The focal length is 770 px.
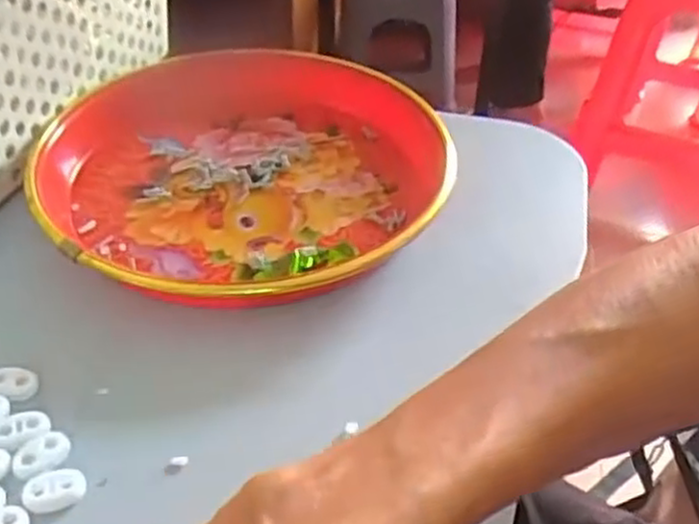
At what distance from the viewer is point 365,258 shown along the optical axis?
1.135ft

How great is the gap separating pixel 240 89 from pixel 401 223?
14.1 centimetres

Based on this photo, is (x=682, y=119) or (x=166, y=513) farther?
(x=682, y=119)

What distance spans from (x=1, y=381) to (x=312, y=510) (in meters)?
0.176

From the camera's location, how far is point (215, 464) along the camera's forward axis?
0.971ft

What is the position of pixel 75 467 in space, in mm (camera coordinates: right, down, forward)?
(-103, 77, 286)

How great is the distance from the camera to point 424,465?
20.9cm

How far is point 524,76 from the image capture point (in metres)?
1.894

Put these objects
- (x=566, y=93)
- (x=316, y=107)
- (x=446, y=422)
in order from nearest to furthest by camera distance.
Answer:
(x=446, y=422) → (x=316, y=107) → (x=566, y=93)

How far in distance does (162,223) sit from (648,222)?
1.511 meters

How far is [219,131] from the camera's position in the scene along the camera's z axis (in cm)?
46.7

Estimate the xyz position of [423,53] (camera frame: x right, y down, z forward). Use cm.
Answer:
(20.5, -57.9, 215.8)

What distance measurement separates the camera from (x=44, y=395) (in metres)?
0.310

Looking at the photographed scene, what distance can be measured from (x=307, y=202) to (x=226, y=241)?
5.4 centimetres

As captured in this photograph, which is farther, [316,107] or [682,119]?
[682,119]

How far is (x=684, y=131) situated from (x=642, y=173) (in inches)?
21.11

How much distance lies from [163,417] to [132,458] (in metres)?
0.021

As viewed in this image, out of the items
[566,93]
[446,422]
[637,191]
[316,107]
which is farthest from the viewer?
[566,93]

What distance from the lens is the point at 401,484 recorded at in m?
0.204

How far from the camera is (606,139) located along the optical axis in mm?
1671

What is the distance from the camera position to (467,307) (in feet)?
1.387

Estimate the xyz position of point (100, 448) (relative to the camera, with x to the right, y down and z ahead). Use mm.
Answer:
(-96, 72, 293)

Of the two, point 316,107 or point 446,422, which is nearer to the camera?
point 446,422
